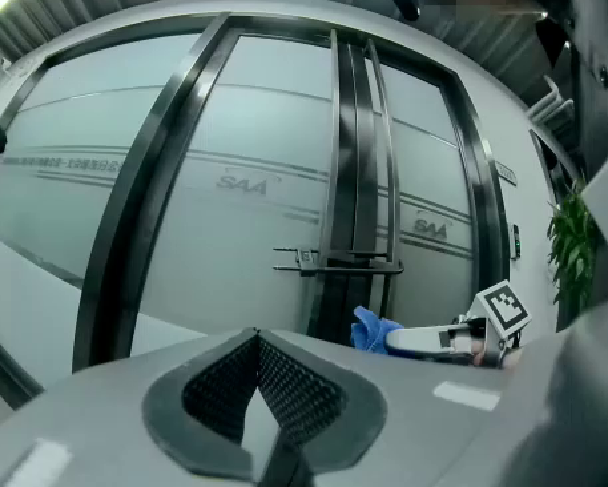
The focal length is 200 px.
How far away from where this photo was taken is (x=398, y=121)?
0.94 meters

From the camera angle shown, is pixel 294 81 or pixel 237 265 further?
pixel 294 81

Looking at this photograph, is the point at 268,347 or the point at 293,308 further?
the point at 293,308

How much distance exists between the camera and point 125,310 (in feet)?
1.68

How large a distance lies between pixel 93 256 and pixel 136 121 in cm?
69.3

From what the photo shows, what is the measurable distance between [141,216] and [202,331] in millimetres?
482

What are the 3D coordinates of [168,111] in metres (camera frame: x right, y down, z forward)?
(-0.534, -0.558, 0.605)

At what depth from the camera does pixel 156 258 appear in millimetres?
583

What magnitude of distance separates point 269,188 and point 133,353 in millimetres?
801

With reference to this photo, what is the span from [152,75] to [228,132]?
0.73 m

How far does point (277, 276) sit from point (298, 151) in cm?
50.5

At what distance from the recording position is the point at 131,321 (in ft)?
1.68

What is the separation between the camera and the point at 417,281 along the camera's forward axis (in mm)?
797

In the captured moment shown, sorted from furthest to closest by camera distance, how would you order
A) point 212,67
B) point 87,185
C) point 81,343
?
point 212,67 > point 87,185 > point 81,343

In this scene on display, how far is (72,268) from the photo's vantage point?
19.18 inches

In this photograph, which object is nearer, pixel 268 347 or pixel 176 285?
pixel 268 347

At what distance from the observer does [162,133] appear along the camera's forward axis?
0.61 meters

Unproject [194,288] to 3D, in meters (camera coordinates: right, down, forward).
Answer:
(-0.362, 0.157, 0.602)

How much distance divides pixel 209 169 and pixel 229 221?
232 millimetres

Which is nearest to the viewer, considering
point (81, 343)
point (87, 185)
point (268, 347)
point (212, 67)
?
point (268, 347)

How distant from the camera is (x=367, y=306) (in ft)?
2.37

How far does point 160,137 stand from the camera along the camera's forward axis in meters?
0.60

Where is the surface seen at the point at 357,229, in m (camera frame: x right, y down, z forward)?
(0.200, -0.051, 0.762)
